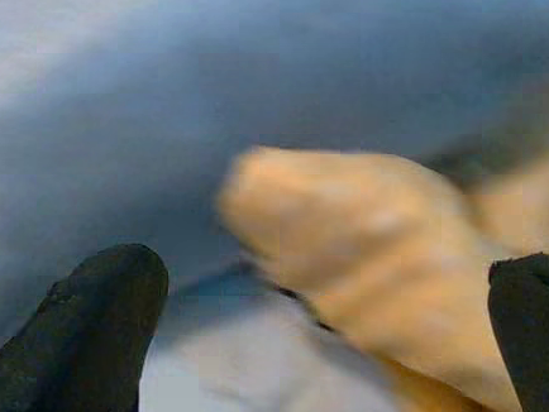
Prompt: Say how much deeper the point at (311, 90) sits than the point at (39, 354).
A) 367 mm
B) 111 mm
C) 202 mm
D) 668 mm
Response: C

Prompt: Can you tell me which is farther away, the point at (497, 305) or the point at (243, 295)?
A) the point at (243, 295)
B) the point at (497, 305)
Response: A

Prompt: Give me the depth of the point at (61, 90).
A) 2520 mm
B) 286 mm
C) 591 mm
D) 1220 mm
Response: B

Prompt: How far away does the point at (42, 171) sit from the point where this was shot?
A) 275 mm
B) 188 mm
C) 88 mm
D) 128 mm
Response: A

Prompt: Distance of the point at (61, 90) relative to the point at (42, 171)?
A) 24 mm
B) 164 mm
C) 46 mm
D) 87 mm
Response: C

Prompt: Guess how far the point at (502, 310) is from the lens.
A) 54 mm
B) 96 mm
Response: B

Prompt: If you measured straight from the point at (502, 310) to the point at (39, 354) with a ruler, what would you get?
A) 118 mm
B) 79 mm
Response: B

